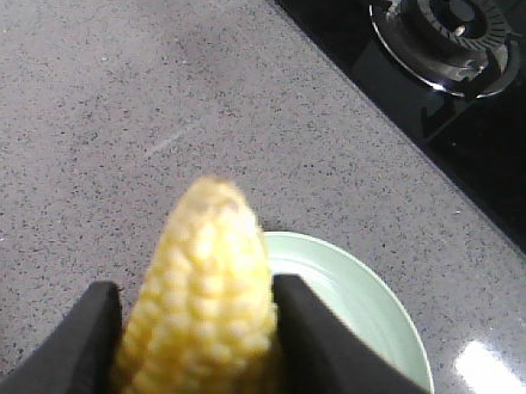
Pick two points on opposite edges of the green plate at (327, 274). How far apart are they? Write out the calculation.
Actual size ≈ 13.7 cm
Edge pixels: (272, 232), (425, 351)
Apparent size = √((425 − 272)² + (351 − 232)²) = 194 px
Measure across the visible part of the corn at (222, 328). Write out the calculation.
Actual size ≈ 2.4 cm
Edge pixels: (126, 328), (275, 328)
Apparent size = 275 − 126 = 149 px
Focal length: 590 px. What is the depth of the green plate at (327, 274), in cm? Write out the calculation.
Depth = focal length × actual size ÷ apparent size = 590 × 13.7 ÷ 194 = 41.7 cm
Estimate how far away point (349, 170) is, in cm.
52.8
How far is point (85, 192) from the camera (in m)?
0.450
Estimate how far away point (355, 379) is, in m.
0.078
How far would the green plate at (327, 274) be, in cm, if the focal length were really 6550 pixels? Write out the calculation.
Depth = focal length × actual size ÷ apparent size = 6550 × 13.7 ÷ 194 = 462.6 cm
